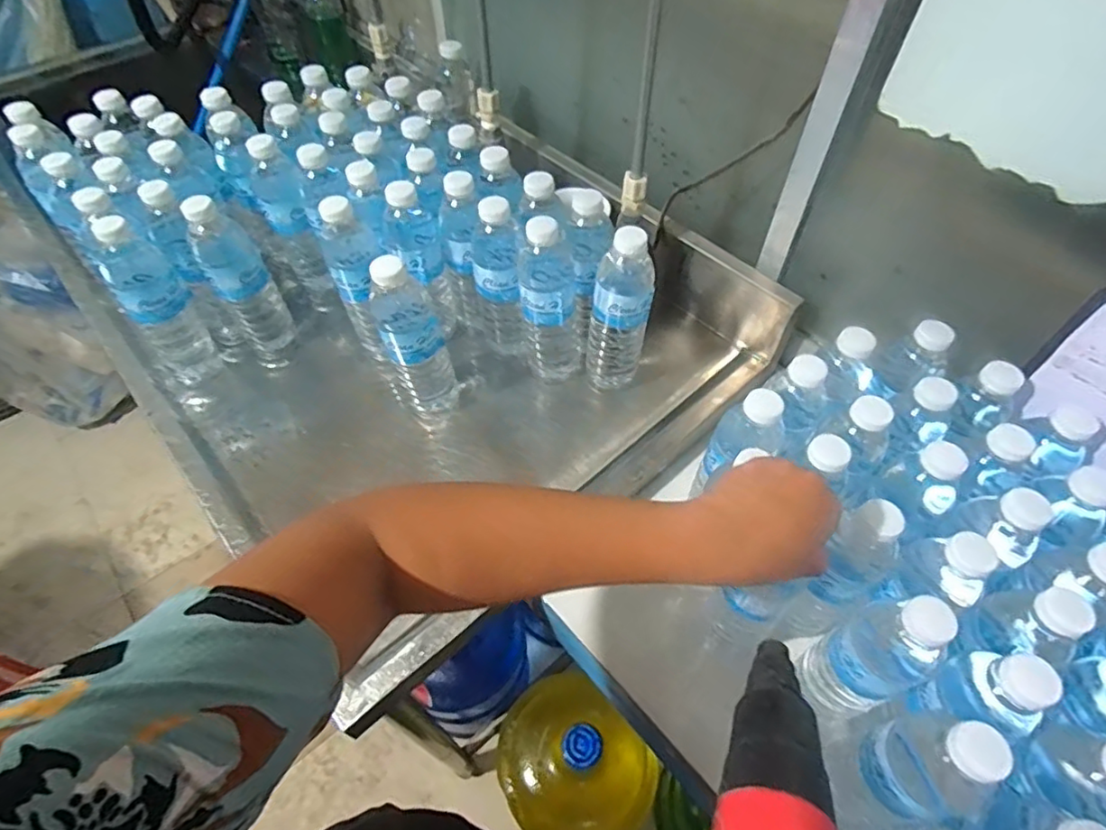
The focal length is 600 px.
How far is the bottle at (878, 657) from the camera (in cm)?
47.0
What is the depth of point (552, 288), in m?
0.629
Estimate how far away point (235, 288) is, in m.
0.668
